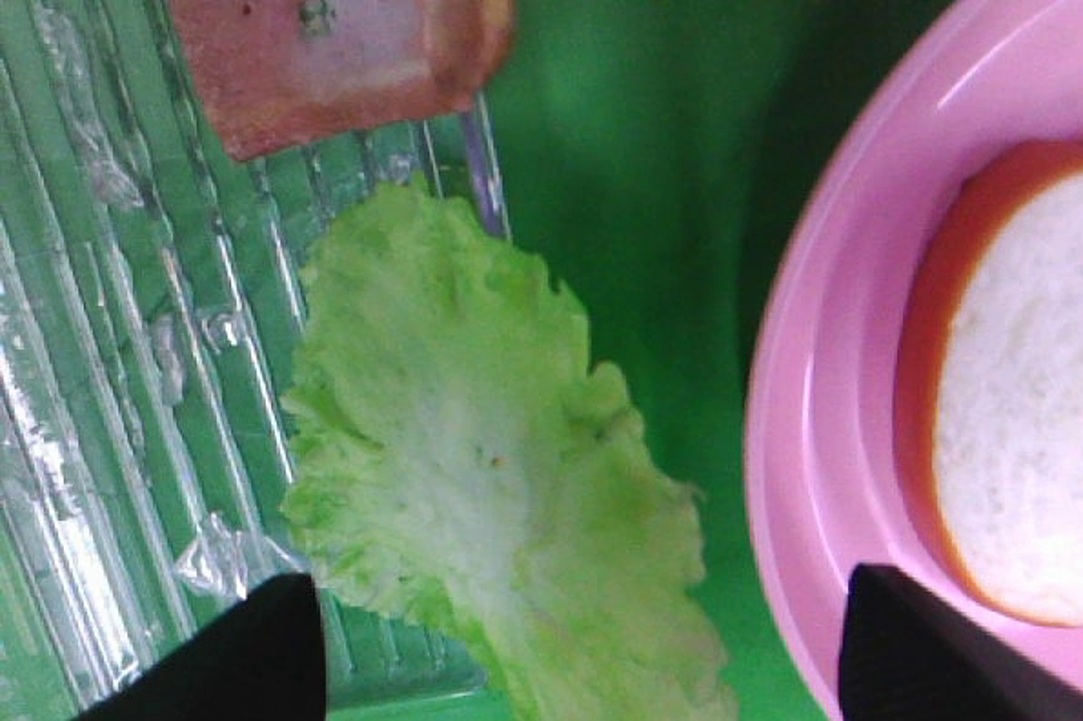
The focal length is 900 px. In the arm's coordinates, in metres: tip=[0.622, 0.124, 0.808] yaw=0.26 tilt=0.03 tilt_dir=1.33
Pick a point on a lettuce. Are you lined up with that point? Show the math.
Lettuce: at (479, 496)
Where the gripper would land: (576, 584)
Error right in the image ≈ -0.016 m
Error up in the image ≈ 0.001 m
Image right, in the arm's axes = (cos(yaw), sin(yaw)) = (cos(0.26), sin(0.26)) = (0.966, 0.257)
Image up, in the arm's axes = (-sin(yaw), cos(yaw)) = (-0.257, 0.966)
Move = error right × image right + error up × image up = -0.016 × (0.966, 0.257) + 0.001 × (-0.257, 0.966) = (-0.016, -0.003) m
Goal = tip + move = (0.622, 0.124) + (-0.016, -0.003) = (0.606, 0.121) m
Distance to move = √((-0.016)² + (-0.003)²) = 0.016 m
Lined up (within 0.02 m)? 0.016 < 0.02, so yes
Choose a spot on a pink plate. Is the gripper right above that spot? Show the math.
Pink plate: at (1005, 71)
Where the gripper would land: (576, 584)
Error right in the image ≈ 0.076 m
Error up in the image ≈ 0.073 m
Image right, in the arm's axes = (cos(yaw), sin(yaw)) = (cos(0.26), sin(0.26)) = (0.966, 0.257)
Image up, in the arm's axes = (-sin(yaw), cos(yaw)) = (-0.257, 0.966)
Move = error right × image right + error up × image up = 0.076 × (0.966, 0.257) + 0.073 × (-0.257, 0.966) = (0.055, 0.090) m
Goal = tip + move = (0.622, 0.124) + (0.055, 0.090) = (0.677, 0.214) m
Distance to move = √(0.055² + 0.090²) = 0.105 m
Lined up (within 0.02 m)? 0.105 ≥ 0.02, so no
